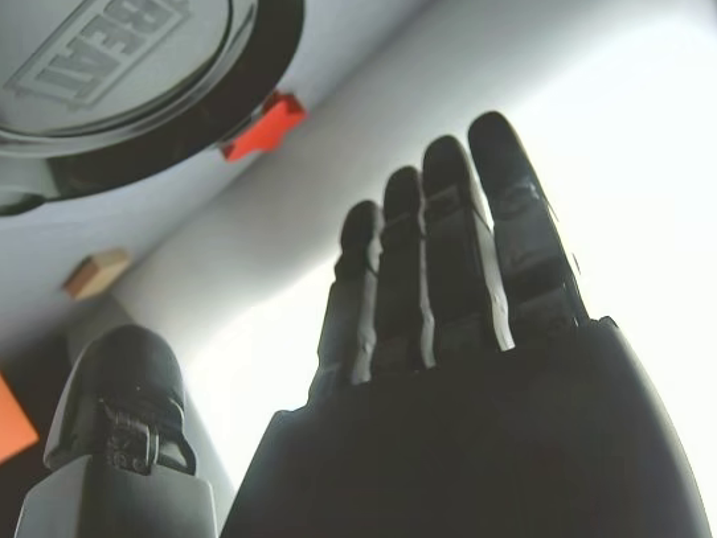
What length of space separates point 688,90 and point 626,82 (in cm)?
3.5

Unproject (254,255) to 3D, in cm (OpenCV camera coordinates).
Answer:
(-9.3, -1.1, 39.5)

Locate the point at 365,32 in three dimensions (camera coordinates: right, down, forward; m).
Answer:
(0.004, -0.142, 0.274)

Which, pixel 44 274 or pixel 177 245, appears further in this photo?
pixel 177 245

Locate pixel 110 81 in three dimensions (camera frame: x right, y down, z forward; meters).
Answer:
(-0.102, -0.077, 0.188)

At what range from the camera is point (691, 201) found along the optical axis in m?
0.278

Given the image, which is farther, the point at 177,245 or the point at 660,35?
the point at 177,245

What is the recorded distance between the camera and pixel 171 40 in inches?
7.32

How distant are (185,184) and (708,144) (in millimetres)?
346

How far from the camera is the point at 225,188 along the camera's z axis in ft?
1.264

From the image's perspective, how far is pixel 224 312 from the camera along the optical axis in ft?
1.393

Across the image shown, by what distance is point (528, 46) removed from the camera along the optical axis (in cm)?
27.9

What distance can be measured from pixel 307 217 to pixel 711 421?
0.349 m

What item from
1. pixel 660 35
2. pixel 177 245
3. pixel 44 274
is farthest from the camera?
pixel 177 245

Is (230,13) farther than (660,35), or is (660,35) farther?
(660,35)

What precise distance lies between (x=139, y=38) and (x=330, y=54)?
12.6 cm

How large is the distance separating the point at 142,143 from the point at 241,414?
12.31 inches

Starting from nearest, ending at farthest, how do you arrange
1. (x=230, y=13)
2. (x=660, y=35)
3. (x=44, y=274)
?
1. (x=230, y=13)
2. (x=660, y=35)
3. (x=44, y=274)

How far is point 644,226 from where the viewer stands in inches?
11.50

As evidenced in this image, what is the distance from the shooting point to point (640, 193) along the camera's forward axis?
0.940ft

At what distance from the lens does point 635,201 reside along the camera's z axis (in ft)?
0.948

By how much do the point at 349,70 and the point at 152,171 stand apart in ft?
0.493

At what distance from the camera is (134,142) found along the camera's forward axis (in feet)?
0.739
